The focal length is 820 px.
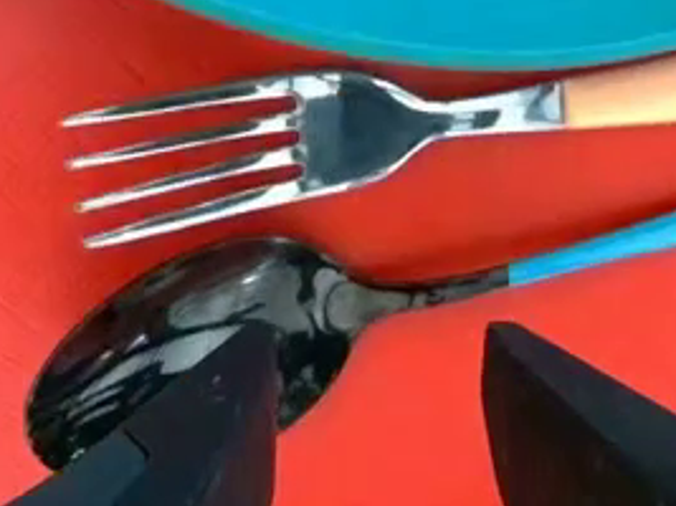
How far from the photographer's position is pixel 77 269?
0.15 m

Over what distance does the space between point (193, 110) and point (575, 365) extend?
84 mm

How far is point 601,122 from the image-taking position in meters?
0.16

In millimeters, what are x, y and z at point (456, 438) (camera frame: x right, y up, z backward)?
(24, -38, -169)

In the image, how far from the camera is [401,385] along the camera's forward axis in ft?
0.54

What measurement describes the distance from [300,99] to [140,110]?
2.8 cm

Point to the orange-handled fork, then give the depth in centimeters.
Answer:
[510, 110], 15.5 centimeters

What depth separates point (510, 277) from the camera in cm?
16.2

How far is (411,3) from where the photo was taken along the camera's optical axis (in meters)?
0.12

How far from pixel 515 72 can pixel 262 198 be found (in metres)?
0.05

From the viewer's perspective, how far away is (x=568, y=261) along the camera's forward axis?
0.16m

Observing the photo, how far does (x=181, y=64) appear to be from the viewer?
14.4cm

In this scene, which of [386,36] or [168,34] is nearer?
[386,36]

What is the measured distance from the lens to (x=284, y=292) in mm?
147

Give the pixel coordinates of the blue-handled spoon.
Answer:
[256,312]

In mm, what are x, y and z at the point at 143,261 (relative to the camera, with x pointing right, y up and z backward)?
(-36, -2, -150)

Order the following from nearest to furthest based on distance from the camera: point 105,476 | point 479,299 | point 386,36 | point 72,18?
point 105,476, point 386,36, point 72,18, point 479,299

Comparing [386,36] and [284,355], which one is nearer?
[386,36]
